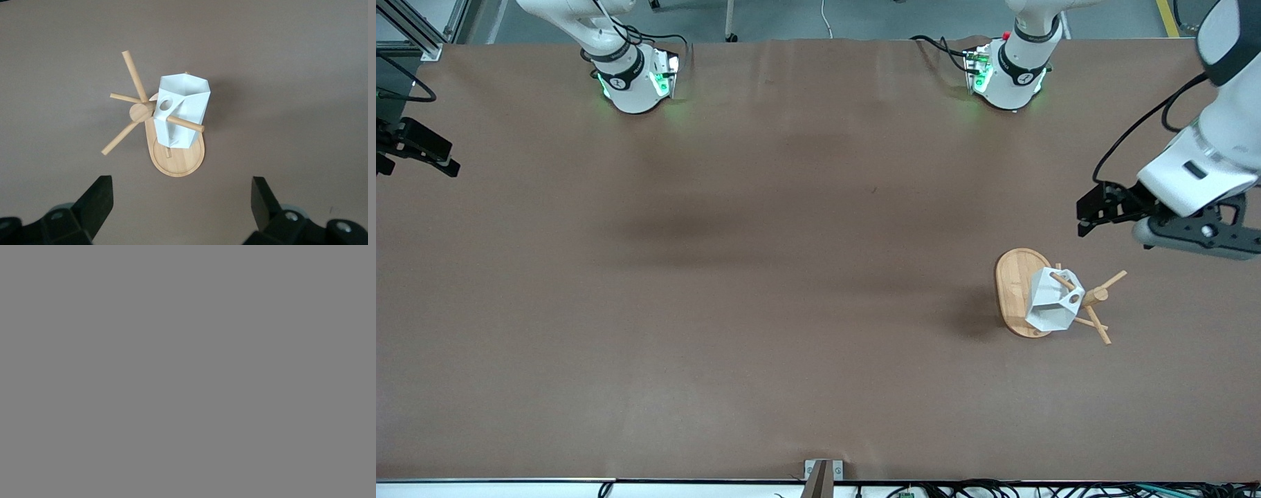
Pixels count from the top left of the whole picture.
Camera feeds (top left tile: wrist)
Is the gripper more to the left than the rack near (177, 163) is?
no

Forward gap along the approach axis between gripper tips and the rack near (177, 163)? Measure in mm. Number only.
414

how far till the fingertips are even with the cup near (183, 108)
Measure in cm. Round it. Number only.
18

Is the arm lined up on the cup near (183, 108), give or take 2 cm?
no

